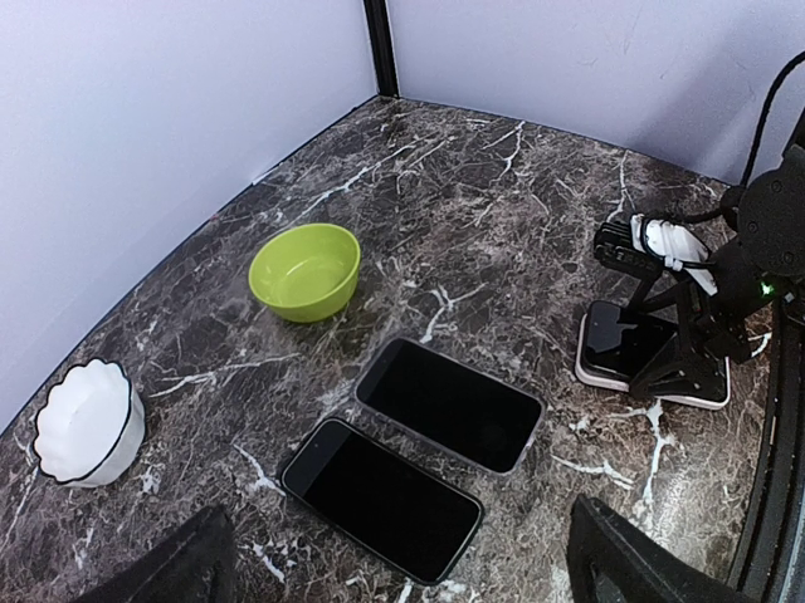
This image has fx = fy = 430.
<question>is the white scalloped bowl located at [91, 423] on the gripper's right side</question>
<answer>no</answer>
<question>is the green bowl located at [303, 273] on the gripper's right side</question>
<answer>no</answer>
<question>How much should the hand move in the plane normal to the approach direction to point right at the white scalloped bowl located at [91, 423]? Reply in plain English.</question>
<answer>The in-plane displacement from the gripper axis to the white scalloped bowl located at [91, 423] amounts to 32.2 centimetres to the left and 17.8 centimetres down.</answer>
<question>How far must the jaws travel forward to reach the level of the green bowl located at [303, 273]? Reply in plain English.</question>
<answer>The green bowl located at [303, 273] lies ahead of the gripper tips, along the gripper axis, by 36.4 centimetres.</answer>
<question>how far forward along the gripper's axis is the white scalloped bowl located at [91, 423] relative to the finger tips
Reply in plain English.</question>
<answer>To be level with the white scalloped bowl located at [91, 423], the gripper must still advance 21.9 centimetres.</answer>
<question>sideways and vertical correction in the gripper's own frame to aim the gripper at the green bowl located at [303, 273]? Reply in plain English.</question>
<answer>The alignment correction needed for the green bowl located at [303, 273] in gripper coordinates is 9.9 centimetres to the left and 6.7 centimetres down.</answer>
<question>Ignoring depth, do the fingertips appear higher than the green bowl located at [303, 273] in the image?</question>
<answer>No.</answer>
